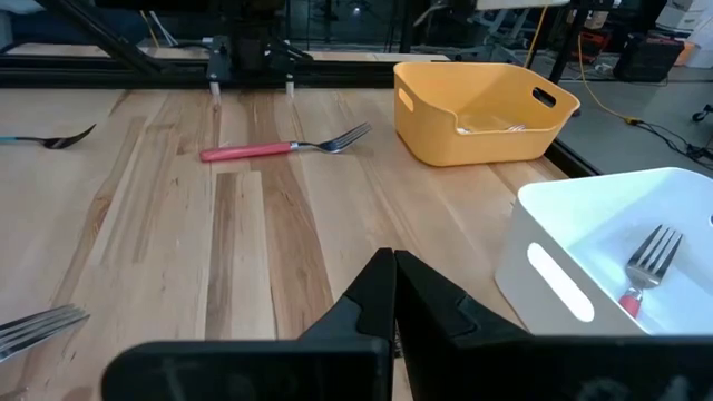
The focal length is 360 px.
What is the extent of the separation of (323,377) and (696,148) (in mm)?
3446

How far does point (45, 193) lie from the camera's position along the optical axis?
322 mm

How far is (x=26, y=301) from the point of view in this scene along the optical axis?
240 millimetres

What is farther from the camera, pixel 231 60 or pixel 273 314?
pixel 231 60

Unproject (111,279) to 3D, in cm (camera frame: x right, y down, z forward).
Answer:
(-18.2, 5.6, 26.1)

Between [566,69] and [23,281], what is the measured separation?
4148 mm

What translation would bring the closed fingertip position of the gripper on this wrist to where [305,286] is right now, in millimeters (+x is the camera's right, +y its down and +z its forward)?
(-53, 46, 165)

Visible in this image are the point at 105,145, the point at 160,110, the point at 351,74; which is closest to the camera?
the point at 105,145

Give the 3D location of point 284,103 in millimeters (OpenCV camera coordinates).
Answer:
(-111, -141, 517)

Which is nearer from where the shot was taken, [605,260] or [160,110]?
[605,260]

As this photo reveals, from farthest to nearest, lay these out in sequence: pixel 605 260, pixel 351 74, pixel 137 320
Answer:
pixel 351 74
pixel 605 260
pixel 137 320

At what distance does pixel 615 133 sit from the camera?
2.608m

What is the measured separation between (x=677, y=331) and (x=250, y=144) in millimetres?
433

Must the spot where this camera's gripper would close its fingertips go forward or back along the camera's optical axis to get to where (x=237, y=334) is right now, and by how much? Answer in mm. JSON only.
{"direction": "forward", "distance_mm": 129}

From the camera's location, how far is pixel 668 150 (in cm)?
246.5

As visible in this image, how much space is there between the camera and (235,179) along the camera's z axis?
0.368m

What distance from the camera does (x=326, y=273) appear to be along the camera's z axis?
286 millimetres

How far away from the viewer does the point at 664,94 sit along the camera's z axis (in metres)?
3.405

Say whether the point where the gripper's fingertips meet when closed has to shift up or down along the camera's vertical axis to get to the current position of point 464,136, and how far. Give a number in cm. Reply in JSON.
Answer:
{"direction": "up", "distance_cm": 8.9}

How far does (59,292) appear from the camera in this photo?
0.247 m

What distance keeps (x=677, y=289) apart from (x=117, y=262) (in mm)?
458

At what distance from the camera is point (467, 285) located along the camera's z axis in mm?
290

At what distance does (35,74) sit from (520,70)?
650mm

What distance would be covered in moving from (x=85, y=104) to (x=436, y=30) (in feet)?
11.561

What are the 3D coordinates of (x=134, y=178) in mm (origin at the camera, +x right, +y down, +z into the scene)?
(-224, -23, 352)

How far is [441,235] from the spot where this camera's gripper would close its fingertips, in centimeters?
23.3

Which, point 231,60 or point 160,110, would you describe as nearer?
point 160,110
